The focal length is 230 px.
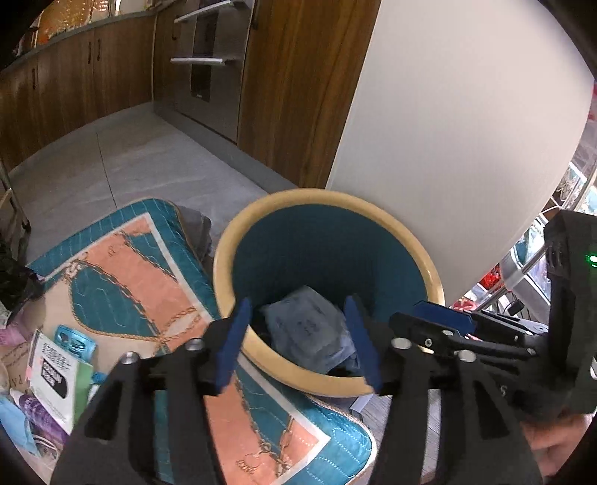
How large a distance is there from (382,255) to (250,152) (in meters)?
0.534

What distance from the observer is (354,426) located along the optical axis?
6.79 inches

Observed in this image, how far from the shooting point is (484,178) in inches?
8.08

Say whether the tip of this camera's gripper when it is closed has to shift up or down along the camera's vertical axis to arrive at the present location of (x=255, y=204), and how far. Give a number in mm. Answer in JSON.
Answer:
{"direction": "up", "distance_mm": 83}

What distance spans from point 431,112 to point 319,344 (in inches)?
14.66

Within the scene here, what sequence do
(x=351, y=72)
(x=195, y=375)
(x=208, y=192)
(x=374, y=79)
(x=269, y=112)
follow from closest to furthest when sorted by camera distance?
(x=195, y=375) → (x=374, y=79) → (x=351, y=72) → (x=269, y=112) → (x=208, y=192)

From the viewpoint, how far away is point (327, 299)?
16.95 inches

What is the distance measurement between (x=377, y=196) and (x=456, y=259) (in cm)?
15.9

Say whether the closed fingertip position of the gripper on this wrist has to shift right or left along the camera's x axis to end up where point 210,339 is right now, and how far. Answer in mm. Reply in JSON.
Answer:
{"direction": "left", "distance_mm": 33}

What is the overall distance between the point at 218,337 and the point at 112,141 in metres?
1.357

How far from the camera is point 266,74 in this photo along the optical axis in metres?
0.468

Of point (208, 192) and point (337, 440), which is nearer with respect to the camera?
point (337, 440)

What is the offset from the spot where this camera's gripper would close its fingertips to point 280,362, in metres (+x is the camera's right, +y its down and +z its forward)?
(-0.011, 0.052, 0.023)

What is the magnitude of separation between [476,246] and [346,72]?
1.264ft

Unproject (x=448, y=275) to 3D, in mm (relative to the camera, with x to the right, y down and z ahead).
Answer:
(241, 48, 302)

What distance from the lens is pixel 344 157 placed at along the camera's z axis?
345 mm

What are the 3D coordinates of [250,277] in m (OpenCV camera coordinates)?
(-0.059, 0.041, 0.295)

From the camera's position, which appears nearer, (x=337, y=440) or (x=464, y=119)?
(x=337, y=440)

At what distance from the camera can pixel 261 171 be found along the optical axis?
0.680 m

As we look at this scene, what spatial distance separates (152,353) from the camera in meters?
0.160

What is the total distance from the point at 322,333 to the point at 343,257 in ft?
0.430

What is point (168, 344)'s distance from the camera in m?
0.169

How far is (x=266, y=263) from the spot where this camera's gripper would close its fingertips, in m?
0.198

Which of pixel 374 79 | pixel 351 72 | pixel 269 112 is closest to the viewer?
pixel 374 79

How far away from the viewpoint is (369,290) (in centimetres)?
35.8

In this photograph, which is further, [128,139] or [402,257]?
[128,139]

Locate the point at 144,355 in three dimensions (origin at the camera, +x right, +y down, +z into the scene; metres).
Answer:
(-0.137, 0.099, 0.156)
